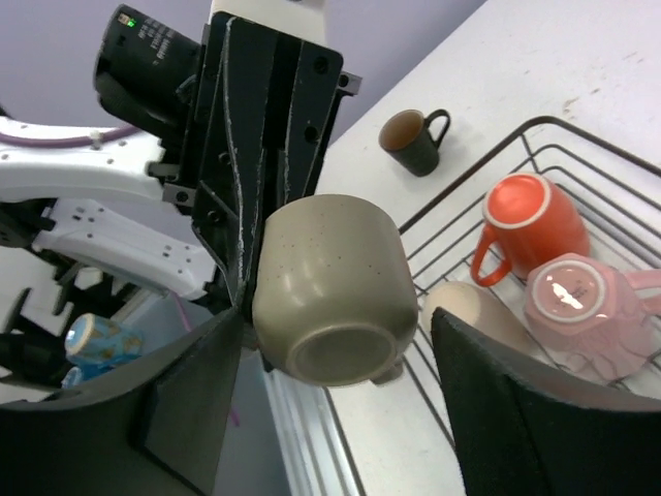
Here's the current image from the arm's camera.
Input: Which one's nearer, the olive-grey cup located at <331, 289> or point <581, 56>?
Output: For the olive-grey cup located at <331, 289> versus point <581, 56>, closer to the camera is the olive-grey cup located at <331, 289>.
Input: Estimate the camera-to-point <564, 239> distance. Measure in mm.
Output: The z-distance from the camera to point <564, 239> is 354 mm.
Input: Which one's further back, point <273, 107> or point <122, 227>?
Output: Of point <273, 107> and point <122, 227>, the more distant from the viewpoint is point <122, 227>.
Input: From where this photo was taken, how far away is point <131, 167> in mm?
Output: Along the camera's viewing axis, point <131, 167> is 332 mm out.
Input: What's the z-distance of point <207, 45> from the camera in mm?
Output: The distance between the lens and point <207, 45> is 177 mm.
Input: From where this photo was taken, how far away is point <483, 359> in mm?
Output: The z-distance from the camera to point <483, 359> is 93 mm.
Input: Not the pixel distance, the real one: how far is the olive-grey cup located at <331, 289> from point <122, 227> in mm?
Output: distance from the olive-grey cup located at <331, 289> to point <122, 227> is roughly 449 mm
